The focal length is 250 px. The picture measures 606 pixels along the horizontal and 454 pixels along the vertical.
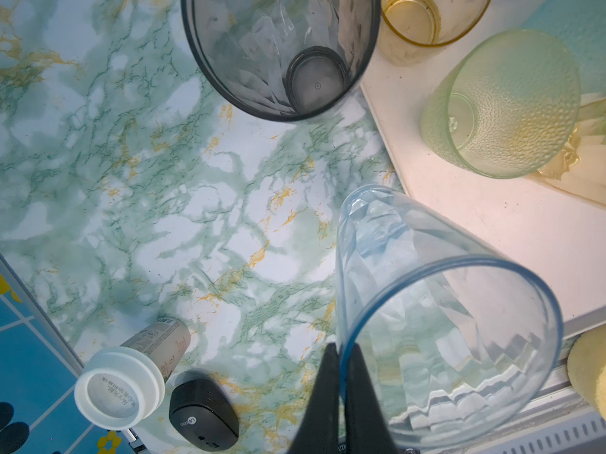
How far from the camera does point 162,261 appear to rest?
314 mm

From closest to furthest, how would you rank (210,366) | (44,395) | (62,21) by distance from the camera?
1. (62,21)
2. (210,366)
3. (44,395)

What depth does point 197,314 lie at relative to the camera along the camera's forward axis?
32.5cm

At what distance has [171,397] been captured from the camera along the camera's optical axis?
0.340m

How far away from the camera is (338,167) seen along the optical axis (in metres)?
0.251

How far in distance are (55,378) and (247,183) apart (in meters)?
0.389

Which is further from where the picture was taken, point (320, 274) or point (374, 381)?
point (320, 274)

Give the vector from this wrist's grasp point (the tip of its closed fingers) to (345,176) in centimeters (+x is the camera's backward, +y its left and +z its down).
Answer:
(-15.6, -3.0, -9.4)

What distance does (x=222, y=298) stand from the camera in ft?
1.029

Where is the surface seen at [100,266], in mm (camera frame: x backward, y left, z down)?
(-328, 222, 40)

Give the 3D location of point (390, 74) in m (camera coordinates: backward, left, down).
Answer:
(-0.217, -0.081, -0.132)

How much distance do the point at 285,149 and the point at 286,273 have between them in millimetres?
126

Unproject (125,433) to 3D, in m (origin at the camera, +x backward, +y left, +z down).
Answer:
(-0.403, 0.233, 0.257)

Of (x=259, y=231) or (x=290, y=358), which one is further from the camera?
(x=290, y=358)

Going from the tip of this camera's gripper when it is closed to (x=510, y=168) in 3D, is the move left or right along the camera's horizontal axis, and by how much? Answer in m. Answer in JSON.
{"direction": "right", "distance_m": 0.111}

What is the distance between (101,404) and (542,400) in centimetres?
47.0

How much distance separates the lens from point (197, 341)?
335 millimetres

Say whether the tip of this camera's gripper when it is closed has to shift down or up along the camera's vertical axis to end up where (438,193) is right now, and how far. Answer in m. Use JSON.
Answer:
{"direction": "up", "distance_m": 0.076}

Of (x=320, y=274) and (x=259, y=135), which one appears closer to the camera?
(x=259, y=135)

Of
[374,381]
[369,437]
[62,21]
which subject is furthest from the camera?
[62,21]

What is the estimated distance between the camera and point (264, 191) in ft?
0.891

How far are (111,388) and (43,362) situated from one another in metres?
0.222

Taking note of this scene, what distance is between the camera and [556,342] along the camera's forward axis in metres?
0.087

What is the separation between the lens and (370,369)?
11.1 centimetres

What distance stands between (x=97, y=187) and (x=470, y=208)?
0.388m

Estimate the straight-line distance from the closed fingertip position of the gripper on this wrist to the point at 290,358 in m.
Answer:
0.247

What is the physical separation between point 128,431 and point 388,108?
50.5cm
